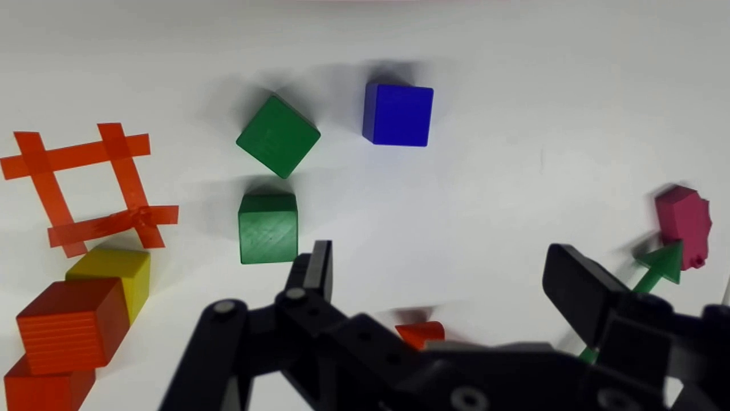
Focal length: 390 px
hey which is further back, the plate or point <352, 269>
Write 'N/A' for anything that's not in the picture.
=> N/A
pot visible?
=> nope
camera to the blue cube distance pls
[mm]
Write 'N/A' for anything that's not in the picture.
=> In camera coordinates, the blue cube has a depth of 329 mm.
